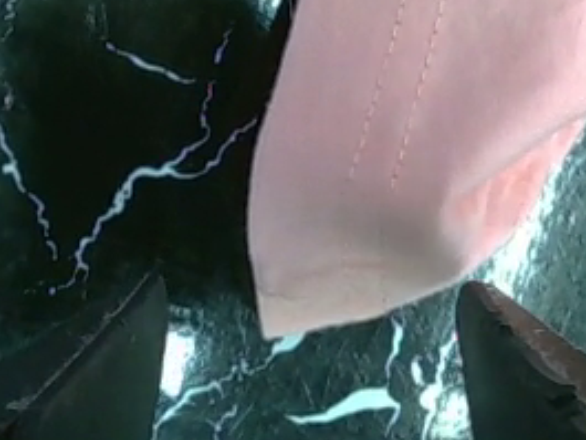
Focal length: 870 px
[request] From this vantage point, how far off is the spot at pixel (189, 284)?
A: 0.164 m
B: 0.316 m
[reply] A: 0.164 m
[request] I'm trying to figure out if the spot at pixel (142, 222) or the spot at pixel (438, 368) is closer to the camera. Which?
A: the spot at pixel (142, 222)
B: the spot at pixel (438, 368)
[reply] A: the spot at pixel (142, 222)
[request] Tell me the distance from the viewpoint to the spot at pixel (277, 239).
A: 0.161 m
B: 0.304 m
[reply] A: 0.161 m
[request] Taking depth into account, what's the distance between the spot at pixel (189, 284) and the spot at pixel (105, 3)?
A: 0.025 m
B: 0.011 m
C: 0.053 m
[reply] C: 0.053 m
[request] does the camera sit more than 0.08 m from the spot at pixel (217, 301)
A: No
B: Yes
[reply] B: Yes
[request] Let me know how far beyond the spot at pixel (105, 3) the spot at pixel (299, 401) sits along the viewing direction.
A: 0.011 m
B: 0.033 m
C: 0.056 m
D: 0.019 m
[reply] B: 0.033 m
